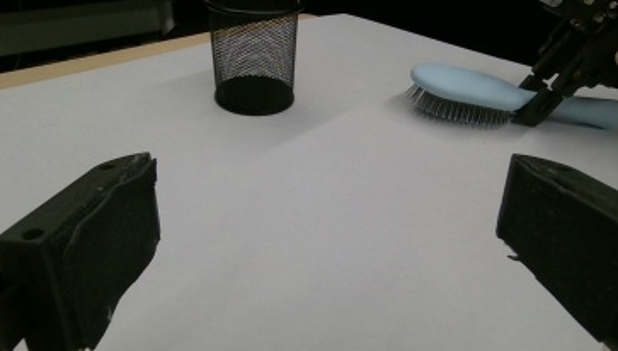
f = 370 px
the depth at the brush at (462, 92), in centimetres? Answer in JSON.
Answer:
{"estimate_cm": 35.5}
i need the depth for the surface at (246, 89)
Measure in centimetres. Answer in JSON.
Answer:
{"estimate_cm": 34.3}
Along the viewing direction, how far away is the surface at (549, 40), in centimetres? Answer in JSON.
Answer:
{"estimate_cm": 38.7}
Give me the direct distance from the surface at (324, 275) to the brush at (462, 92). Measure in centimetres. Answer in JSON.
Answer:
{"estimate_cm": 23.9}
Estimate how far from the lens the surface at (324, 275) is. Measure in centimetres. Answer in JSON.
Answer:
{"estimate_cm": 21.6}
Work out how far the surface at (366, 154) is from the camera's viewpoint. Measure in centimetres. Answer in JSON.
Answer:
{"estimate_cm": 32.4}
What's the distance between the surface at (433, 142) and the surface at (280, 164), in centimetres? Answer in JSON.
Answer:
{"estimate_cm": 15.1}
